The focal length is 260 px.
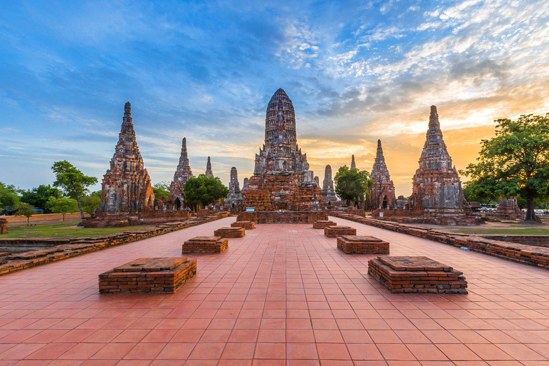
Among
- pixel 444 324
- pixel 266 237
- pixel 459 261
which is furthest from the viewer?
pixel 266 237

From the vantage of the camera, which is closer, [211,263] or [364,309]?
[364,309]

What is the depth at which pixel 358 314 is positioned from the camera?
351cm

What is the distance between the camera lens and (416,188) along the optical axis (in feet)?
85.6

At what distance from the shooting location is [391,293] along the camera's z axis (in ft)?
13.9

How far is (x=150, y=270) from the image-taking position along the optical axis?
15.0 feet

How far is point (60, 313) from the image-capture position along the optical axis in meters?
3.73

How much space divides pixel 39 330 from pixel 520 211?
39.8m

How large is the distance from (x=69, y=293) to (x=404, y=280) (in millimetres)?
5645

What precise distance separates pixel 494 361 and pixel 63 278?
23.1 ft

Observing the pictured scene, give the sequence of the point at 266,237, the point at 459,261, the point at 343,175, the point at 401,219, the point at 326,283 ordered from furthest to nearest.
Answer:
the point at 343,175
the point at 401,219
the point at 266,237
the point at 459,261
the point at 326,283

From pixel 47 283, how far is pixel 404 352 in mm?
6235

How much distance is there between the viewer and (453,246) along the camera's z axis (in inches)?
334

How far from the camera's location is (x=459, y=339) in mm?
2838

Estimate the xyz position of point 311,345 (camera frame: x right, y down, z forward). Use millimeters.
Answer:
(415, 1780, 2780)

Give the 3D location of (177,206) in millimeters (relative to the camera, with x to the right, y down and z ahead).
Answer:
(-15858, 4052, 43432)

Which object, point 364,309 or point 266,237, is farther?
point 266,237

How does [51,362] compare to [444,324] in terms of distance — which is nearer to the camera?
[51,362]

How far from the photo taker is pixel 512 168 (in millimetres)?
20014

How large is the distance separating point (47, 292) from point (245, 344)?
13.0 feet

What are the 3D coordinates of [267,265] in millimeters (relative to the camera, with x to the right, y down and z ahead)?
(-152, 1964, 6094)

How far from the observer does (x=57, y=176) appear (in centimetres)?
2907

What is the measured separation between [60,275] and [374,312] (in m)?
6.28
